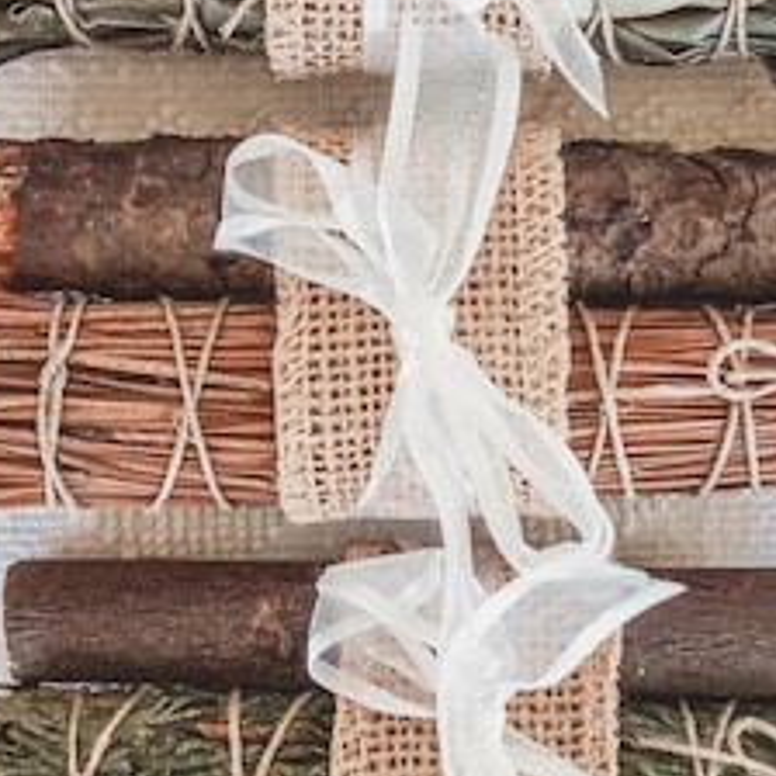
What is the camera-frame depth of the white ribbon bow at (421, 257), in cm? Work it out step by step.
Edges: (407, 16), (517, 570)
Real span parallel to the image plane ~ 8.3 cm
Span in pixels = sqrt((517 - 407)**2 + (570 - 16)**2) = 565 px
Focal length ~ 2370 px
Distance from the camera = focal length * real span / span in pixels = 2370 * 8.3 / 565 = 34.8 cm
